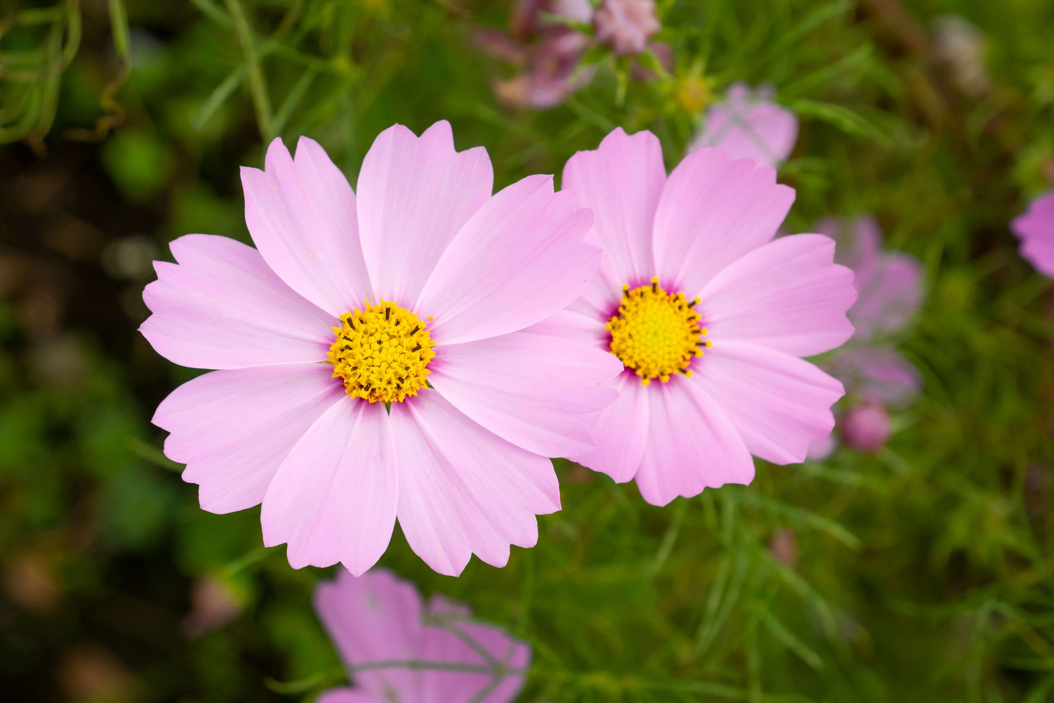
the pink petal located at (230,310) actual length (millimeters): 30
estimated depth of the large pink cosmos flower located at (381,354) (millimeters): 176
width across the large pink cosmos flower located at (381,354) (millimeters): 72
the pink petal located at (230,310) measured width (millimeters): 20
